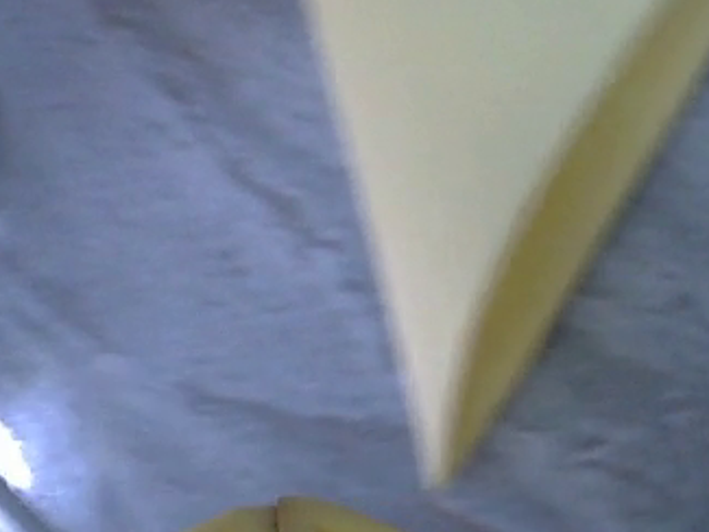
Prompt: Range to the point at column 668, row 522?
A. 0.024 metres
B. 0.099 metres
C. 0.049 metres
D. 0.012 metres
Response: B

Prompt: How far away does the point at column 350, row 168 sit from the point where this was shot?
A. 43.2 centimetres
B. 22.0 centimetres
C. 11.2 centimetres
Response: C

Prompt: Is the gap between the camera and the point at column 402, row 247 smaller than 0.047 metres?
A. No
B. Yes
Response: A

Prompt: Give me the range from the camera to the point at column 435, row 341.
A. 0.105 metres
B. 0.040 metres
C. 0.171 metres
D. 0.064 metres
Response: A

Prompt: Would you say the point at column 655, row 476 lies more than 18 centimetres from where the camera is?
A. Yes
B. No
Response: B

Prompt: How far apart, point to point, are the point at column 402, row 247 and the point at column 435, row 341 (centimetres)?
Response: 1.2 centimetres.

